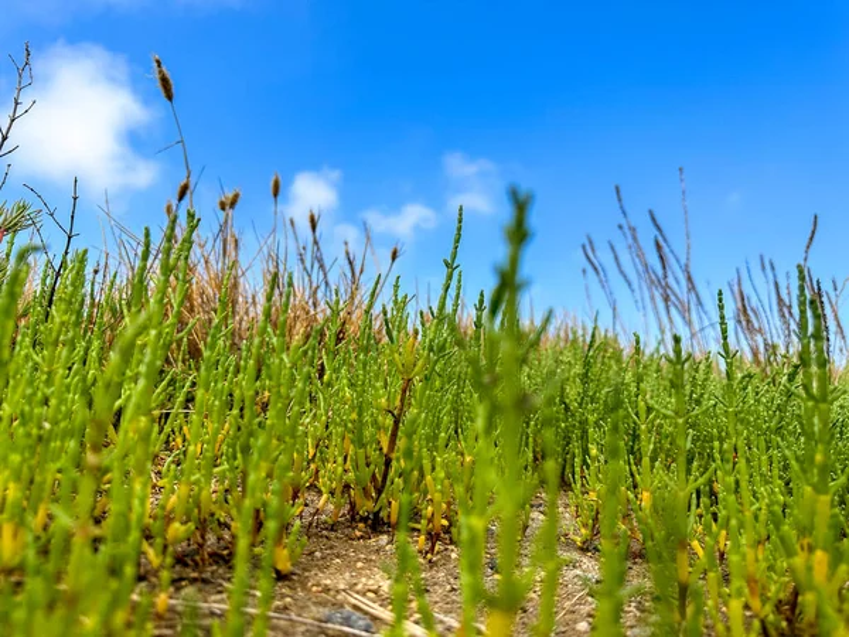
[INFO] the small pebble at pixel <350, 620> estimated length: 0.020 m
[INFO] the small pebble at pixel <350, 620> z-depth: 0.395 m
